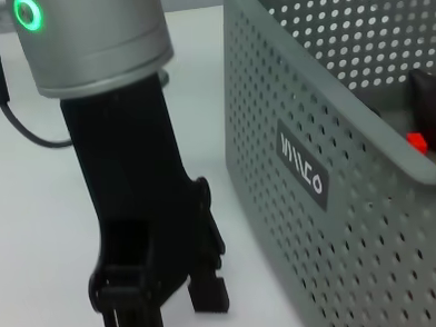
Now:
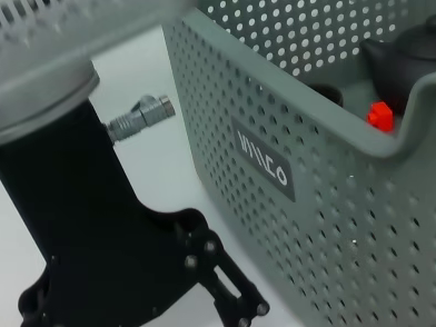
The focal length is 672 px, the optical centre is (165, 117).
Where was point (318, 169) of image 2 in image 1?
[357, 184]
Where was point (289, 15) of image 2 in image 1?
[346, 31]
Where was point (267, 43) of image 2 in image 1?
[318, 55]
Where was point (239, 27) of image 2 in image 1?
[295, 34]
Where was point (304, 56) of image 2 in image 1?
[351, 73]
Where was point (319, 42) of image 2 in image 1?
[369, 63]
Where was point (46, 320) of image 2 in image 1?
moved
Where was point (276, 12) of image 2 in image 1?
[333, 26]
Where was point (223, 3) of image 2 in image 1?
[284, 8]
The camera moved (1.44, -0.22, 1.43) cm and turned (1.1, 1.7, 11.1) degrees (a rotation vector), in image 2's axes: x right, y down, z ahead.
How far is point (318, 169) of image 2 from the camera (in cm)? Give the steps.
In image 1: (357, 184)
Lens distortion: small
Corrected for the turn = (357, 184) rotated by (-1.1, -1.7, -11.1) degrees = (346, 160)
Shift in x = 346 - 318 = 28 px
Pixels from centre = 346 - 165 = 181 px
Depth = (focal length · move right - pixels from centre · move ahead) / shift = (672 · 1.44 - 181 · 1.43) / 28 = (967.68 - 258.83) / 28 = 708.85 / 28 = 25.3 cm
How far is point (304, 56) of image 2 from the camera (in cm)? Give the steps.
In image 1: (351, 73)
Lens distortion: small
Corrected for the turn = (351, 73) rotated by (-1.1, -1.7, -11.1) degrees = (319, 53)
Shift in x = 319 - 304 = 15 px
Pixels from centre = 319 - 165 = 154 px
Depth = (focal length · move right - pixels from centre · move ahead) / shift = (672 · 1.44 - 154 · 1.43) / 15 = (967.68 - 220.22) / 15 = 747.46 / 15 = 49.8 cm
